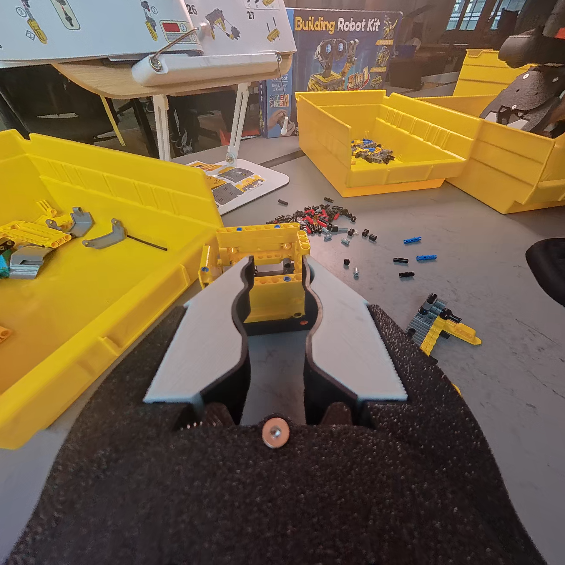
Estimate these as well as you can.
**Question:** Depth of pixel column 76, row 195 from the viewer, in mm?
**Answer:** 305

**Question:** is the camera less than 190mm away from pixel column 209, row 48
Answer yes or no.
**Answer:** No

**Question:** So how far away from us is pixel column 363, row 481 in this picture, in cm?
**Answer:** 4.5

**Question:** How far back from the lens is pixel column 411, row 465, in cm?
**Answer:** 4.7

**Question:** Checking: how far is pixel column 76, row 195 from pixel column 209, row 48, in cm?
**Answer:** 24.1

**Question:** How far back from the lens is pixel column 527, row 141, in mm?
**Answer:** 307

